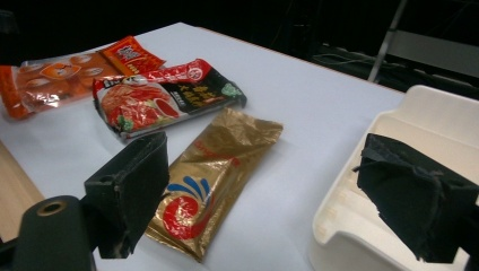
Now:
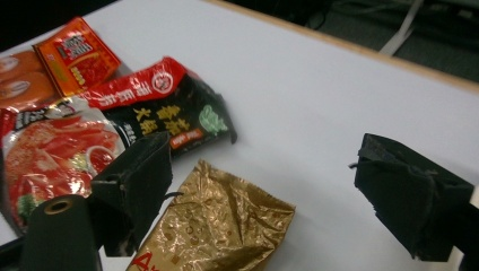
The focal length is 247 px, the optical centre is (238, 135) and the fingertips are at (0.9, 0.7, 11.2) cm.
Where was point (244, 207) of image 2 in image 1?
[252, 130]
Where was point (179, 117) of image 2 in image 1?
[207, 92]
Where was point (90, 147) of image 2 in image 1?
[155, 98]
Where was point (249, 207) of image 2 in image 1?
[255, 130]
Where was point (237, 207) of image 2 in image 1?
[248, 130]
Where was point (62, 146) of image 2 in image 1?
[139, 95]
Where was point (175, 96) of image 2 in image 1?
[204, 81]
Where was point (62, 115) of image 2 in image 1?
[133, 83]
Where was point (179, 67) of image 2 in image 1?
[207, 64]
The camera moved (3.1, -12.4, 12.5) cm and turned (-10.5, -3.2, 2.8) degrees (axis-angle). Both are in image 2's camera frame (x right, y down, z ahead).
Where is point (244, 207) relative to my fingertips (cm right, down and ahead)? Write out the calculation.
In image 1: (252, 130)
Lens distortion: small
Corrected for the turn = (252, 130) rotated by (10.5, 3.2, -2.8) degrees = (265, 83)
Shift in y = 83 - 207 = -124 px
Pixels from centre = 83 - 135 = -52 px
Depth = (focal length * move down - pixels from centre * move ahead) / shift = (247 * (-12.4) - (-52) * 12.5) / (-124) = (-3062.8 - (-650)) / (-124) = -2412.8 / (-124) = 19.5 cm
Right of the camera = (x - centre x) * depth / focal length = (244 - 238) * 19.5 / 247 = 0.5 cm
Down from the camera = (y - centre y) * depth / focal length = (207 - 135) * 19.5 / 247 = 5.7 cm
Offset = (right, down, depth) - fingertips = (0.5, 5.7, 19.5) - (0.9, 0.7, 11.2) = (-0.4, 5.0, 8.3) cm
Between the fingers? no
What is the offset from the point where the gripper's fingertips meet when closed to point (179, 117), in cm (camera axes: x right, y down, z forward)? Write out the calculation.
In image 1: (207, 92)
Lens distortion: small
Corrected for the turn = (207, 92) rotated by (10.5, 3.2, -2.8) degrees = (216, 45)
Shift in y = 45 - 117 = -72 px
Pixels from centre = 45 - 135 = -90 px
Depth = (focal length * move down - pixels from centre * move ahead) / shift = (247 * (-12.4) - (-90) * 12.5) / (-72) = (-3062.8 - (-1125)) / (-72) = -1937.8 / (-72) = 26.9 cm
Right of the camera = (x - centre x) * depth / focal length = (179 - 238) * 26.9 / 247 = -6.4 cm
Down from the camera = (y - centre y) * depth / focal length = (117 - 135) * 26.9 / 247 = -2.0 cm
Offset = (right, down, depth) - fingertips = (-6.4, -2.0, 26.9) - (0.9, 0.7, 11.2) = (-7.3, -2.7, 15.7) cm
Between the fingers? no
